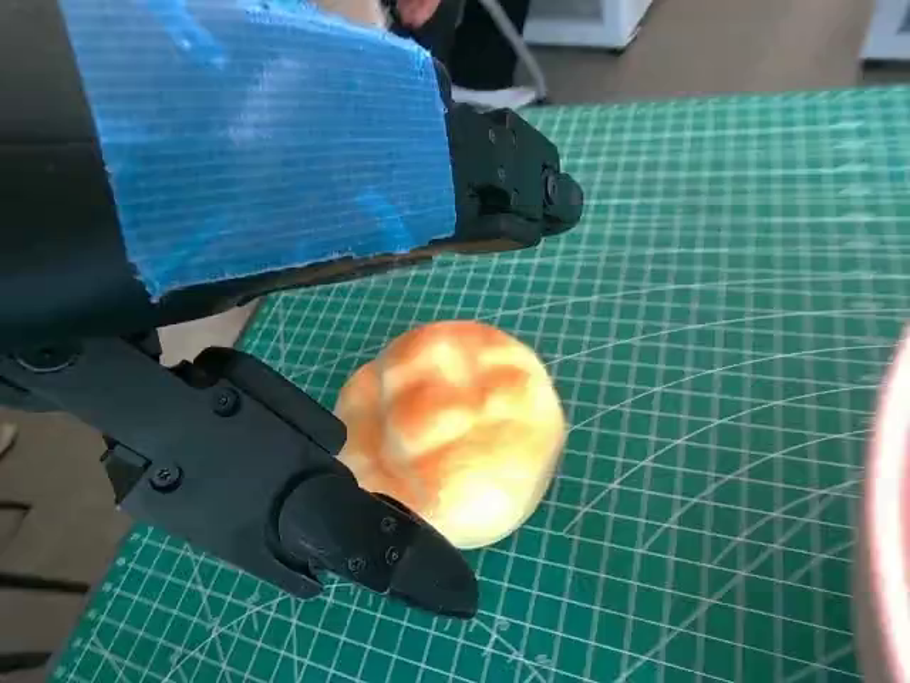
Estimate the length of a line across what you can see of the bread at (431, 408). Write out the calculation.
True span ≈ 7.2 cm
Edges: (364, 366), (548, 482)
Span in the image = √((548 − 364)² + (482 − 366)²) = 218 px
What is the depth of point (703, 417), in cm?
18.9
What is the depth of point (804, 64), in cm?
123.2
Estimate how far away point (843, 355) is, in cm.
18.9
